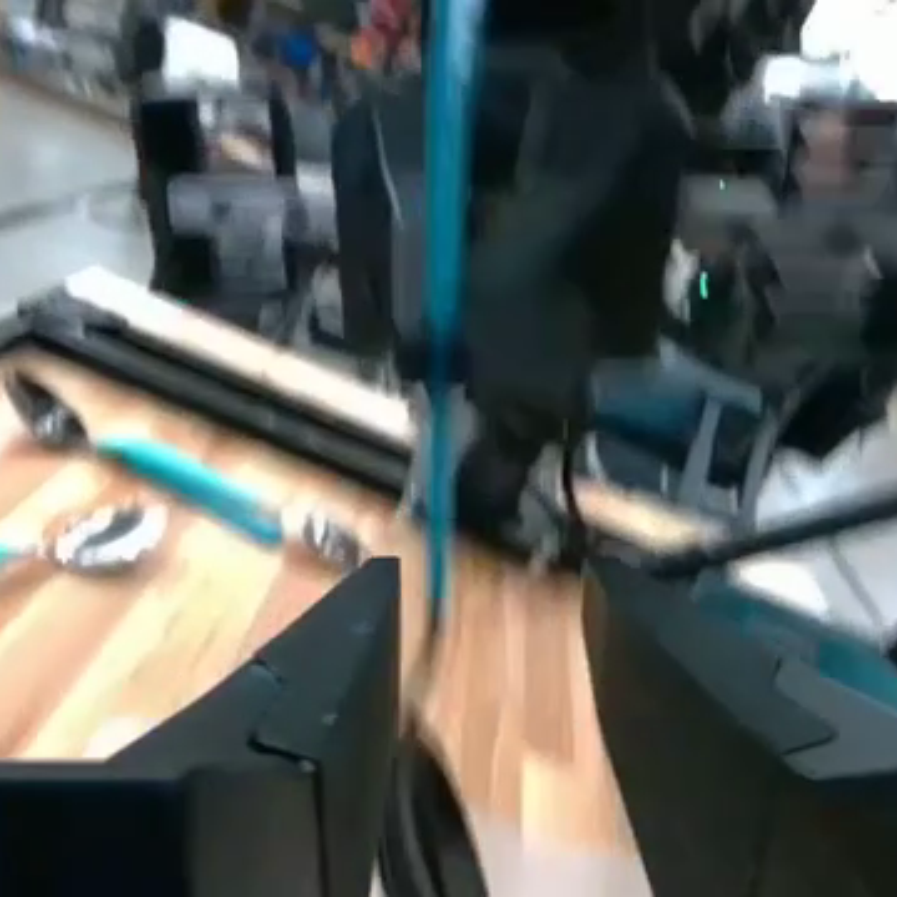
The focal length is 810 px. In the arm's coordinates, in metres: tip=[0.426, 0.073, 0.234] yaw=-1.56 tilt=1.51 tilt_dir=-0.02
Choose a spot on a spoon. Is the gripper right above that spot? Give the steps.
Spoon: pixel (108, 536)
Spot straight below the gripper: below the image
Offset right in the image ≈ -0.115 m
Offset up in the image ≈ 0.301 m
Image right, in the arm's axes = (cos(yaw), sin(yaw)) = (cos(-1.56), sin(-1.56)) = (0.011, -1.000)
Image up, in the arm's axes = (-sin(yaw), cos(yaw)) = (1.000, 0.011)
Move = offset right × image right + offset up × image up = -0.115 × (0.011, -1.000) + 0.301 × (1.000, 0.011) = (0.300, 0.118) m
Goal = tip + move = (0.426, 0.073) + (0.300, 0.118) = (0.726, 0.191) m
Distance to move = √(0.300² + 0.118²) = 0.322 m
Lined up (within 0.02 m)? 0.322 ≥ 0.02, so no
